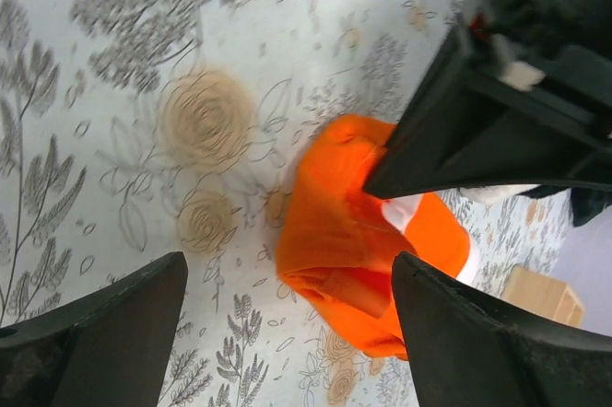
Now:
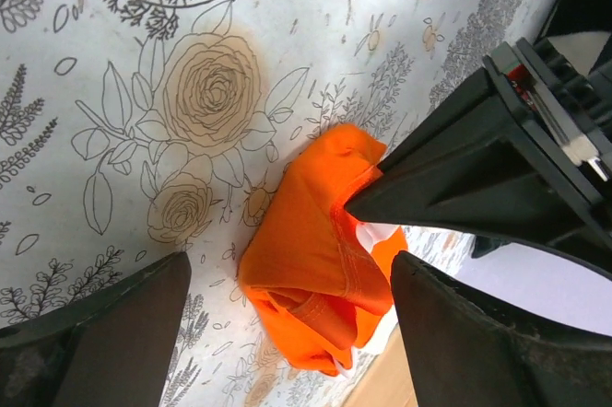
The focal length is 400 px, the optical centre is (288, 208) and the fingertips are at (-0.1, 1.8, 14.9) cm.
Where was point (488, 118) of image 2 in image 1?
[450, 72]
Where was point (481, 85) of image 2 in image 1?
[451, 47]
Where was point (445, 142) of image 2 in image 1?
[424, 106]
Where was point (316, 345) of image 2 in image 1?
[379, 329]
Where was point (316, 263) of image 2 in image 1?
[330, 245]
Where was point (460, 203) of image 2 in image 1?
[464, 159]
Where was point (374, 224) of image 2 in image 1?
[397, 199]
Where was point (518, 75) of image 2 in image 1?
[480, 22]
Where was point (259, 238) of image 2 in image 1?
[284, 234]
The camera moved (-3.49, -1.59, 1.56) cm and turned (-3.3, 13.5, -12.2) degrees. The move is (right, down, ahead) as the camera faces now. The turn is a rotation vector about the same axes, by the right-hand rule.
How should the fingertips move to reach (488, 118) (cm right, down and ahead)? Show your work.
Same point in image 1: (450, 72)
Lens distortion: small
Without the rotation = (450, 72) rotated by (3.3, -13.5, 12.2) degrees = (376, 83)
Disparity in x = 376 - 488 = -112 px
Pixels from centre = 376 - 288 = 88 px
Depth = (focal length * move right - pixels from centre * move ahead) / disparity = (400 * (-3.49) - 88 * 1.56) / (-112) = (-1396 - 137.28) / (-112) = -1533.28 / (-112) = 13.7 cm
Right of the camera = (x - centre x) * depth / focal length = (488 - 288) * 13.7 / 400 = 6.8 cm
Down from the camera = (y - centre y) * depth / focal length = (118 - 208) * 13.7 / 400 = -3.1 cm
Offset = (right, down, depth) - fingertips = (6.8, -3.1, 13.7) - (-0.1, 1.8, 14.9) = (6.9, -4.9, -1.2) cm
Between the fingers? no
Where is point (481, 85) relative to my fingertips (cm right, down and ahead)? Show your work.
Same point in image 1: (451, 47)
Lens distortion: small
Without the rotation = (451, 47) rotated by (3.3, -13.5, 12.2) degrees = (382, 59)
Disparity in x = 382 - 481 = -99 px
Pixels from centre = 382 - 288 = 94 px
Depth = (focal length * move right - pixels from centre * move ahead) / disparity = (400 * (-3.49) - 94 * 1.56) / (-99) = (-1396 - 146.64) / (-99) = -1542.64 / (-99) = 15.6 cm
Right of the camera = (x - centre x) * depth / focal length = (481 - 288) * 15.6 / 400 = 7.5 cm
Down from the camera = (y - centre y) * depth / focal length = (85 - 208) * 15.6 / 400 = -4.8 cm
Offset = (right, down, depth) - fingertips = (7.5, -4.8, 15.6) - (-0.1, 1.8, 14.9) = (7.6, -6.6, 0.7) cm
Between the fingers? no
